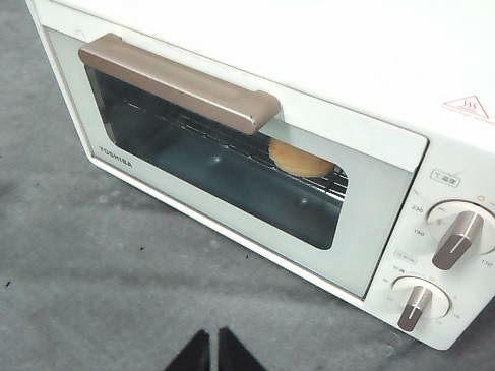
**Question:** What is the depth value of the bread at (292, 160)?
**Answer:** 32.8 cm

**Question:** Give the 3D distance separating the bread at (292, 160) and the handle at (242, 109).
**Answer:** 9.4 cm

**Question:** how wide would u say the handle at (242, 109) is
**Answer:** 2.2 cm

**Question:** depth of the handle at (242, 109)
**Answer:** 24.5 cm

